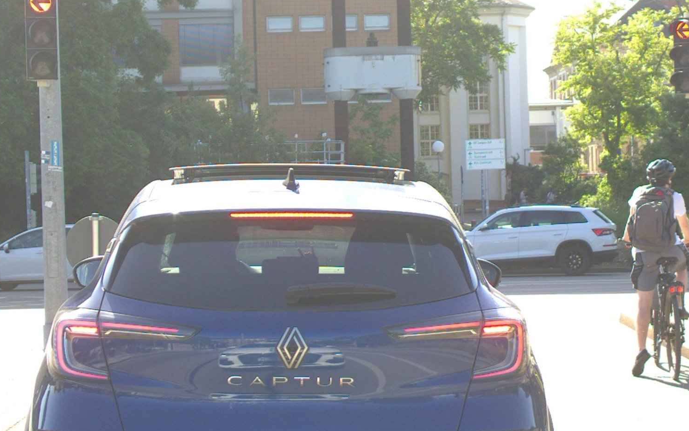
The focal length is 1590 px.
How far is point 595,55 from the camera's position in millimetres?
78576

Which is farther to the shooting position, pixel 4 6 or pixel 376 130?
pixel 376 130

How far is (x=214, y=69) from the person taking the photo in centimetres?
7965

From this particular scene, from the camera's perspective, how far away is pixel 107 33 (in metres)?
54.2

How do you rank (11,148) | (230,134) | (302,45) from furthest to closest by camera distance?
(302,45) → (11,148) → (230,134)

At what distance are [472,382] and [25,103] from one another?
1883 inches

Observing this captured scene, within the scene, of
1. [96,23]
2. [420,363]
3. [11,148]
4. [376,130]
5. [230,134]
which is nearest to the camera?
[420,363]

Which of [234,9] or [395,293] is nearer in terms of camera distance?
[395,293]

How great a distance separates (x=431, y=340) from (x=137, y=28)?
50.7m

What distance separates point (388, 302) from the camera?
15.9 ft

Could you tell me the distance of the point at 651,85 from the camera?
75.5 m

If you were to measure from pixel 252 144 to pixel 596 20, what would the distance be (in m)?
41.0

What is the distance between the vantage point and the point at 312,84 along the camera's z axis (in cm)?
7952

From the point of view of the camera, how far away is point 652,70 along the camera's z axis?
248ft

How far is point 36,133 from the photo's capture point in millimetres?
52751

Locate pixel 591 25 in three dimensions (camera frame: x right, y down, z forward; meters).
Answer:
(12.21, -9.34, 78.57)

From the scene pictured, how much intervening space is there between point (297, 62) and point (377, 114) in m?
13.4

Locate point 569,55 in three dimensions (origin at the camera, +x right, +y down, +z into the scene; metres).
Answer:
(11.19, -7.88, 78.91)

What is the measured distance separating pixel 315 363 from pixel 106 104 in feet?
160

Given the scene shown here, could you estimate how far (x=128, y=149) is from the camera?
2103 inches

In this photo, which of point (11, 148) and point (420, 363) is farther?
point (11, 148)

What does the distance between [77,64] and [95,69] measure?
2.21ft

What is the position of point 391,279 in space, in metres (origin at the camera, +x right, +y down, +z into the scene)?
(0.15, 0.20, 4.96)
